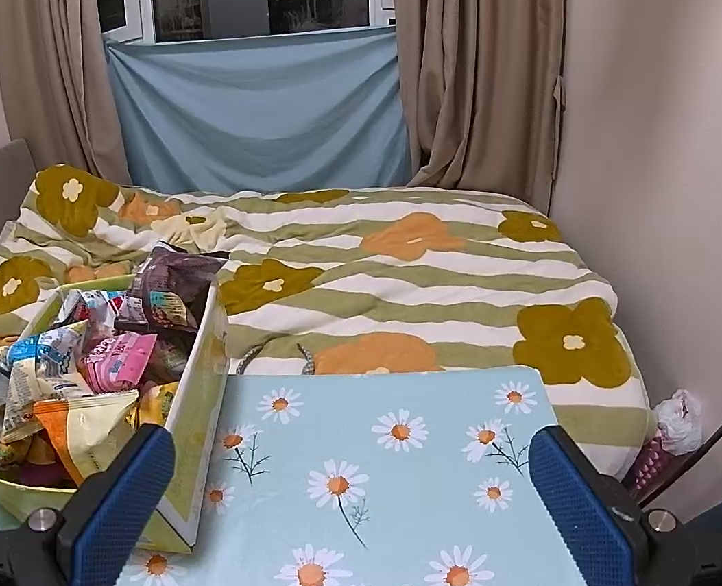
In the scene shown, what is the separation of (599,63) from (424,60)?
0.567 m

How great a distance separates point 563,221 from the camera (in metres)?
1.390

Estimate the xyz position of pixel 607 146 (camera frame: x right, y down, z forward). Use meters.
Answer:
(0.743, -0.448, 1.060)

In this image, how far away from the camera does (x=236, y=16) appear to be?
1286mm

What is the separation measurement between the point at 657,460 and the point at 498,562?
0.697m

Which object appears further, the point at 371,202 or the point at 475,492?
the point at 371,202

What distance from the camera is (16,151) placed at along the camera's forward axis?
1.155m

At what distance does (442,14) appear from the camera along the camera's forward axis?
108.2 cm

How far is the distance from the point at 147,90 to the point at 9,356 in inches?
58.00

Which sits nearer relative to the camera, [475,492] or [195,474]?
[195,474]

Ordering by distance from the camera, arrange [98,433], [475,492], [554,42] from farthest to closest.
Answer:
[554,42] > [475,492] > [98,433]

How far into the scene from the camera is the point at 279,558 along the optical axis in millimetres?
321

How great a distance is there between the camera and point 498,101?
1.310m

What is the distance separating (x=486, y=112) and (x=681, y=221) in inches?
30.74

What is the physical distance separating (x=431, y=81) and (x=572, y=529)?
53.98 inches

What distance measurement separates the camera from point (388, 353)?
793mm

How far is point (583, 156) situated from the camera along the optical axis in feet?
3.965

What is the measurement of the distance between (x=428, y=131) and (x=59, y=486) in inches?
54.72

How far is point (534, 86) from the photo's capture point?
128.1 centimetres

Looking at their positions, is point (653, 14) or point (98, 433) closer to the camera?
point (98, 433)

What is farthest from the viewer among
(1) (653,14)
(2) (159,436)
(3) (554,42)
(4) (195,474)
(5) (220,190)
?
(5) (220,190)

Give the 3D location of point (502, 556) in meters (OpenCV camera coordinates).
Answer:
(0.131, 0.237, 0.313)

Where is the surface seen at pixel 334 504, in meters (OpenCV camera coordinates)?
(-0.025, 0.203, 0.369)
